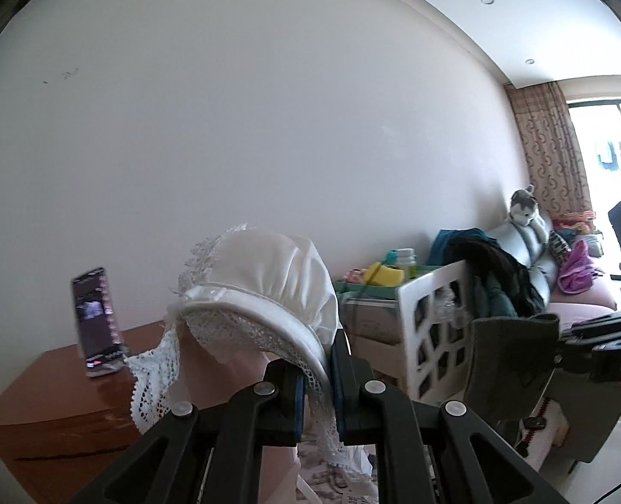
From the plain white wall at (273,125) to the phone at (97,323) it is 0.69 m.
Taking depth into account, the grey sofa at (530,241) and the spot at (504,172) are 0.73 m apart.
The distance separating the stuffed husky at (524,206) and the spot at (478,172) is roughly 0.42 m.
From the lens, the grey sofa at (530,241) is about 1.42 m away.
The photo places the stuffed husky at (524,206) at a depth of 1.36 m.
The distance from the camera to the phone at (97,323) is 0.30 m.
